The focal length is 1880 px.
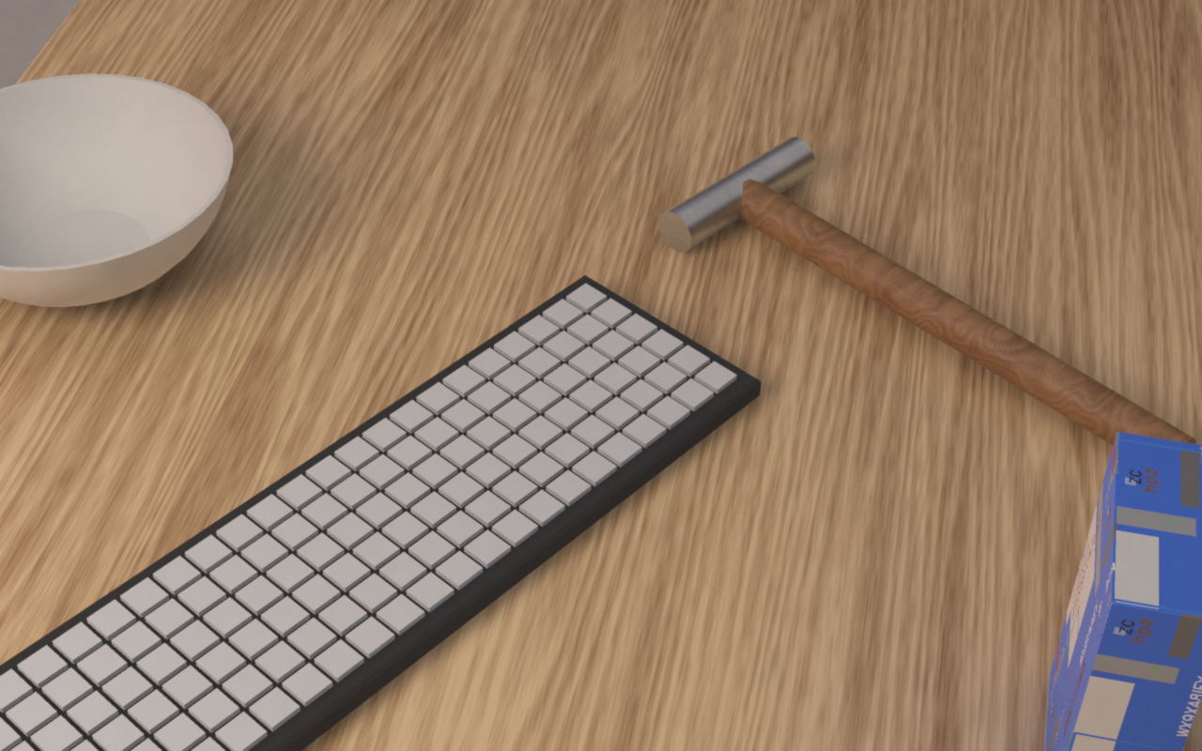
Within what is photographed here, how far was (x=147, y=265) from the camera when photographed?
1.02 meters

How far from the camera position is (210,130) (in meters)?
1.10

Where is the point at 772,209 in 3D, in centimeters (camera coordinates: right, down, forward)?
(10.1, -9.7, 110.2)

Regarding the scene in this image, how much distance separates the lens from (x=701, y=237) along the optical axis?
3.610ft

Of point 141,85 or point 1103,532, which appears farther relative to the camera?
point 141,85

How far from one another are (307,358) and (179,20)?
1.210 ft

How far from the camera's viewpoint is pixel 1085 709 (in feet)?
2.43

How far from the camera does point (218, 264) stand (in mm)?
1094

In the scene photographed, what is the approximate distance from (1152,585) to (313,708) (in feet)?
1.21

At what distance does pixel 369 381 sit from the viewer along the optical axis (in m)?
1.02

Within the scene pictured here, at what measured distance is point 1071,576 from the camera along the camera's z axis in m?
0.92

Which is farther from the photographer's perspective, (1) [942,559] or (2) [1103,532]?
(1) [942,559]

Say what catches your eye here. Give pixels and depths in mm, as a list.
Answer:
- keyboard [377, 541]: 912 mm

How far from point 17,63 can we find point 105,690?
1920mm

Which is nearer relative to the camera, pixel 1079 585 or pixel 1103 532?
pixel 1103 532

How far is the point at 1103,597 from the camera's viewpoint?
72.4 cm

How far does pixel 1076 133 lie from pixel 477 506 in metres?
0.51

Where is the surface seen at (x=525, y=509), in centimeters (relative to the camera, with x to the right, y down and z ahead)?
(-3.7, 6.6, 92.9)
